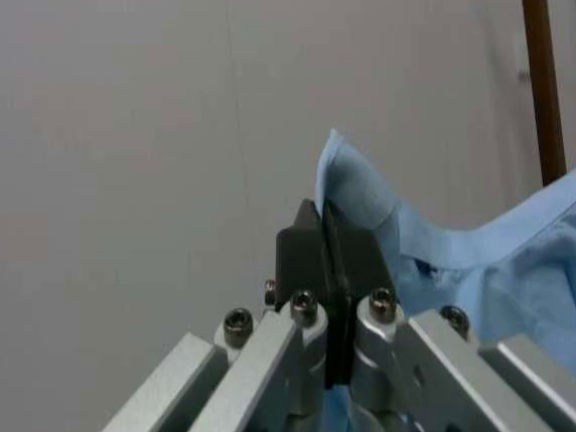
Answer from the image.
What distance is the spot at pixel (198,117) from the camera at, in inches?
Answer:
26.8 inches
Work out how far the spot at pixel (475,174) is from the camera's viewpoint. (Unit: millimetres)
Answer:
893 millimetres
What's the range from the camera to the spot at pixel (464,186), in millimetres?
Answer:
880 millimetres
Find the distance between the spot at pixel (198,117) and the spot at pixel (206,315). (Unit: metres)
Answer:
0.310 metres
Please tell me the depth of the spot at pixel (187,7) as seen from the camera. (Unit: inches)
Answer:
26.9 inches
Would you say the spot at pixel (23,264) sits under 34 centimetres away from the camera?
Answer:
nope
